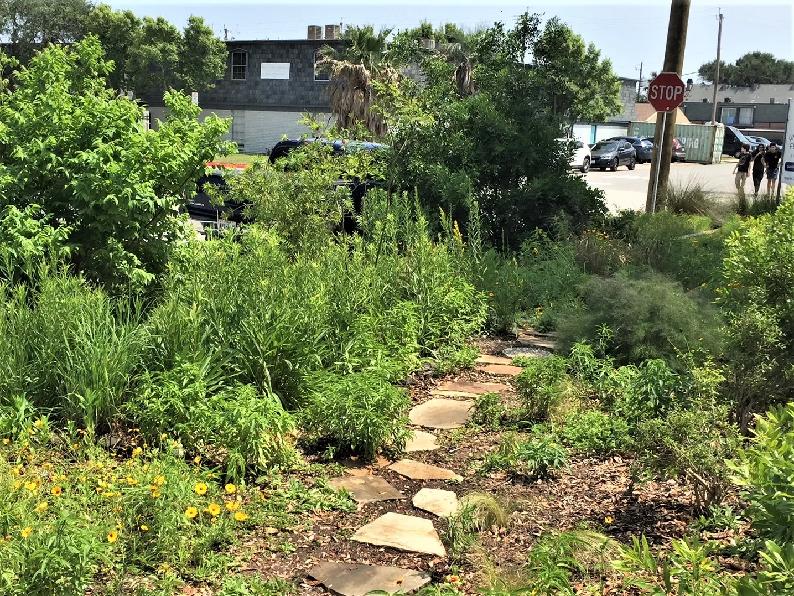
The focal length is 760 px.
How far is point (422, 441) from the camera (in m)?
4.883
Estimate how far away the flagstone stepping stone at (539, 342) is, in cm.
727.0
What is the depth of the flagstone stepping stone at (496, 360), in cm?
673.8
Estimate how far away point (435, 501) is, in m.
4.035
